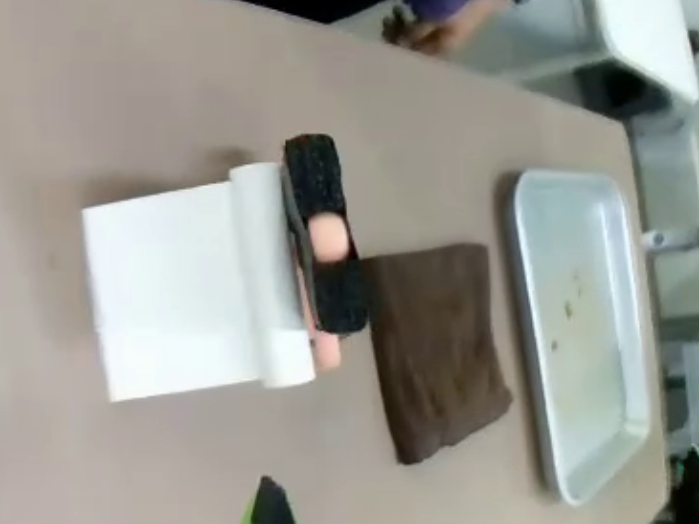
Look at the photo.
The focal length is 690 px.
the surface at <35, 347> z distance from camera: 0.326 metres
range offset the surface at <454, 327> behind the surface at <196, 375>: 0.235 metres
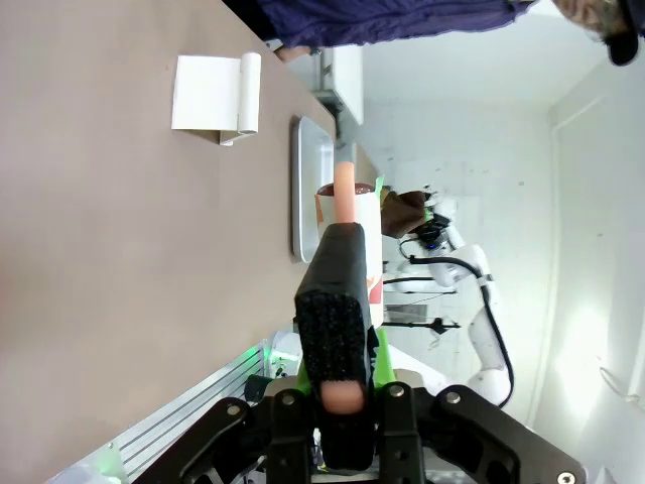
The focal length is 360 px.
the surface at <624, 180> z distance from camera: 1.991 metres
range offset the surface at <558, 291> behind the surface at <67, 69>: 3.090 metres
